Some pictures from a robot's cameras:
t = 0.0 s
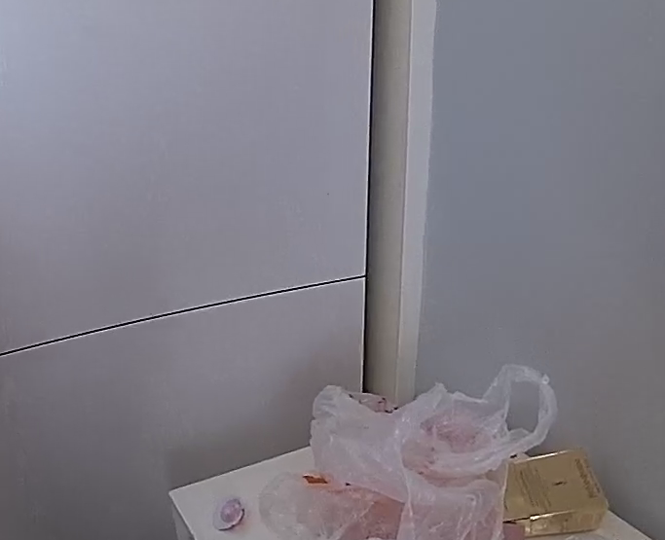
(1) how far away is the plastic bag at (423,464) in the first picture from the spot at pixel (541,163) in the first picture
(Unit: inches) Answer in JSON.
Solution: {"answer_in": 12.0}
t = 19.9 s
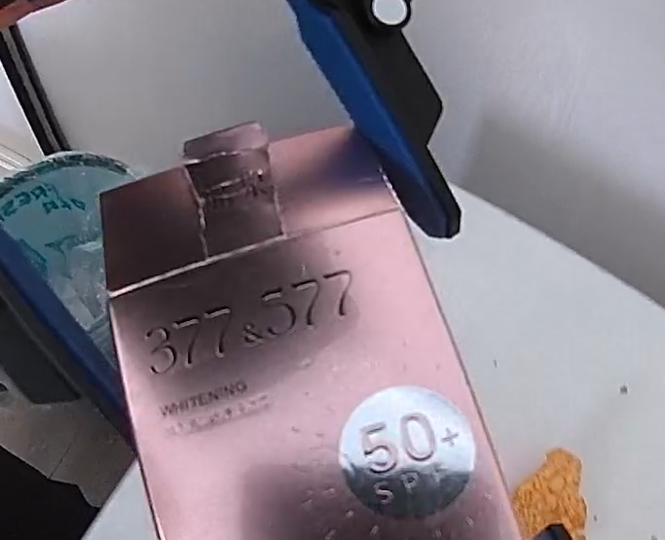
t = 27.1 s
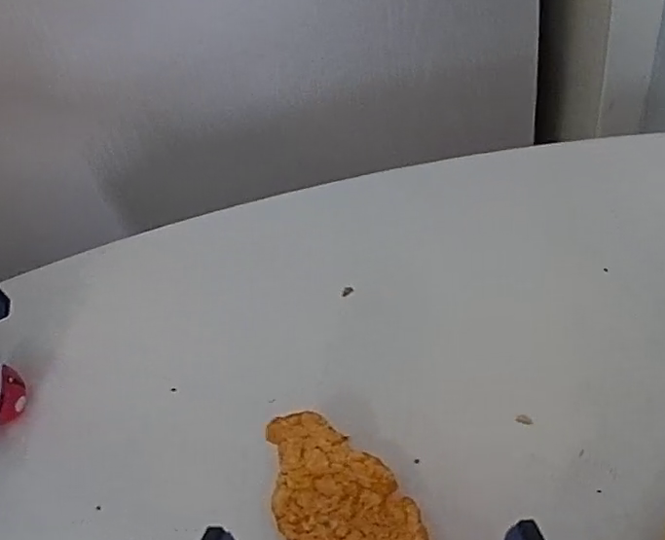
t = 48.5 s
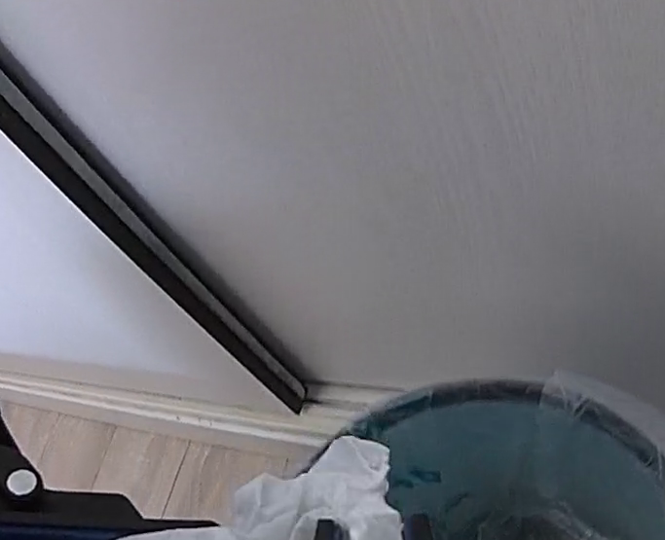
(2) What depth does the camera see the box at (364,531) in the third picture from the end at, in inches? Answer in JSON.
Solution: {"answer_in": 3.7}
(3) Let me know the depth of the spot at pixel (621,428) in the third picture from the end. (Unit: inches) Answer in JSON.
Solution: {"answer_in": 10.3}
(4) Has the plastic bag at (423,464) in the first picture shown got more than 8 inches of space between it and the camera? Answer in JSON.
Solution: {"answer": true}
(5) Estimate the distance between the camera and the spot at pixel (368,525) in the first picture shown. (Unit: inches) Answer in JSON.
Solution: {"answer_in": 17.2}
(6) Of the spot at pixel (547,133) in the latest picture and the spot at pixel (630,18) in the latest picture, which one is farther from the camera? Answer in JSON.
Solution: {"answer": "spot at pixel (547,133) in the latest picture"}
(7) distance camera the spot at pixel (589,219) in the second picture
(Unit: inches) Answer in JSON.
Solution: {"answer_in": 17.5}
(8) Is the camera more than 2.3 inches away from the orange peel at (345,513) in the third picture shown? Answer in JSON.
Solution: {"answer": true}
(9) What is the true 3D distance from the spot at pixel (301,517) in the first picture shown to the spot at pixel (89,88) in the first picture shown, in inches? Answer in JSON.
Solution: {"answer_in": 17.8}
